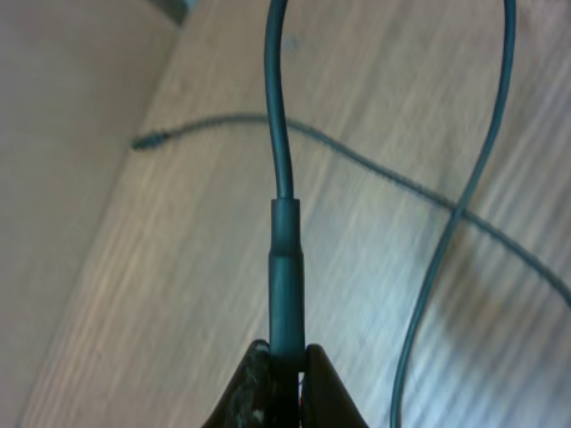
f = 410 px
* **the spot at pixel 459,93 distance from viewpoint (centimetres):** 21.8
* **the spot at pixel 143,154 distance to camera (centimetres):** 32.1
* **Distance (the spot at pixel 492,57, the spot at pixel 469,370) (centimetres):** 16.5
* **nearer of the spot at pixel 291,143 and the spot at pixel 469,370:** spot at pixel 469,370
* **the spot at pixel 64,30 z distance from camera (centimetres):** 25.8
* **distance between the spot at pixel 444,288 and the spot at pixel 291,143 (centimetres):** 12.7
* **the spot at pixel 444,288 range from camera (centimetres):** 20.9
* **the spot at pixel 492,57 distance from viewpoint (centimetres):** 21.3
